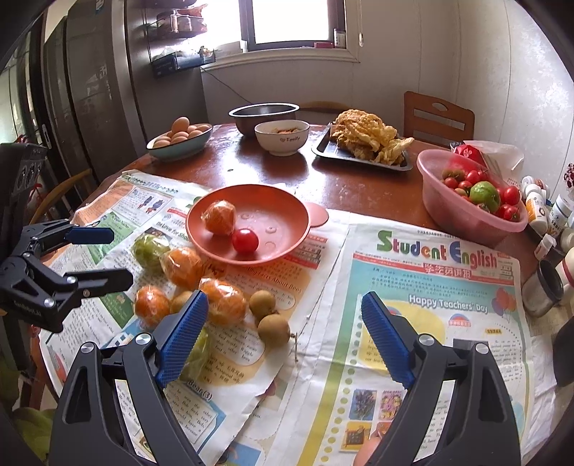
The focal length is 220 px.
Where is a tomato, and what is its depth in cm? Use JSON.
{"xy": [244, 240], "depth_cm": 22.5}
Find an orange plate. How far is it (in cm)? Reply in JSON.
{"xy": [278, 217], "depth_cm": 27.8}
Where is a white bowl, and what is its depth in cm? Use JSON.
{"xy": [280, 144], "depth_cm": 39.8}
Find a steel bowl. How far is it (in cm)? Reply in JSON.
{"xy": [248, 117], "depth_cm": 46.5}
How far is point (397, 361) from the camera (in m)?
0.068
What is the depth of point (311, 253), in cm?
23.6
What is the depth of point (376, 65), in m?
0.833
